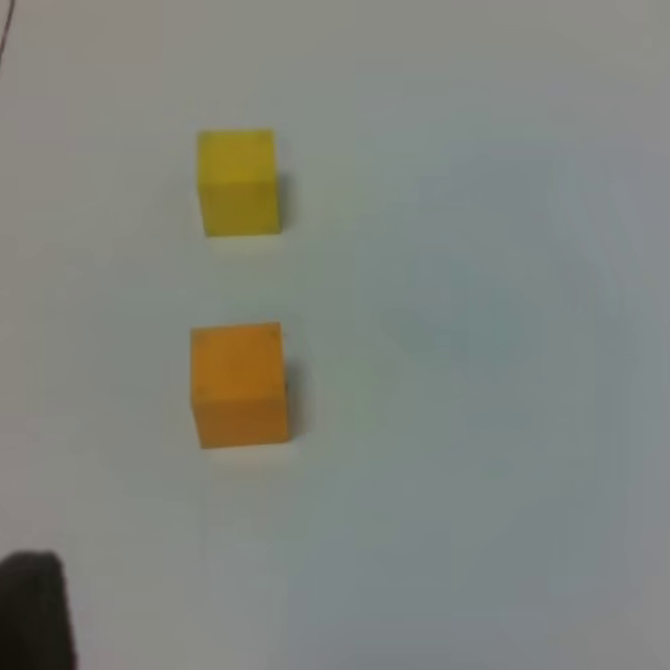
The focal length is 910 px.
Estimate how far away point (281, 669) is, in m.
0.352
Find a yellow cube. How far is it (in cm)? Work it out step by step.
Location: (236, 158)
Edges: (239, 131), (239, 235)
Size in the image = 235 − 131 = 104 px
Real size ≈ 5.4 cm
Distance from the camera = focal length × real size ÷ size in the image = 910 × 5.4 ÷ 104 = 47.2 cm
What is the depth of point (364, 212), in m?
0.515
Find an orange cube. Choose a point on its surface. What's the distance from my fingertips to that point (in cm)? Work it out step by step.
Where the fingertips would meet: at (376, 589), depth ≈ 12.0 cm
Orange cube: at (239, 391), depth ≈ 38.1 cm
Forward = object depth − fingertip depth = 38.1 − 12.0 = 26.1 cm
Right of the fingertips ≈ -5.2 cm
Down from the fingertips ≈ -1.8 cm
Straight-line distance = √(forward² + right² + down²) = √(26.1² + (-5.2)² + (-1.8)²) = 26.7 cm
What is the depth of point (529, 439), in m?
0.423
